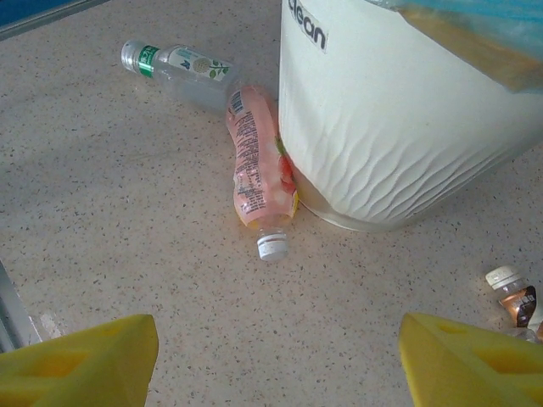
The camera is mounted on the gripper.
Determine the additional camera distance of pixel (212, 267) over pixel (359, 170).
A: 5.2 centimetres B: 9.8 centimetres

B

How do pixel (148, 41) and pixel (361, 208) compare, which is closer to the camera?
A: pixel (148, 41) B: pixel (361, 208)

B

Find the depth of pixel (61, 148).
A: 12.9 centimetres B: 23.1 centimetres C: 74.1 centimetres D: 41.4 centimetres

D

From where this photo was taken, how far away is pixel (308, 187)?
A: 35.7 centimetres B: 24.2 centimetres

A

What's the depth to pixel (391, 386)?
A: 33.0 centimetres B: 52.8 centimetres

A

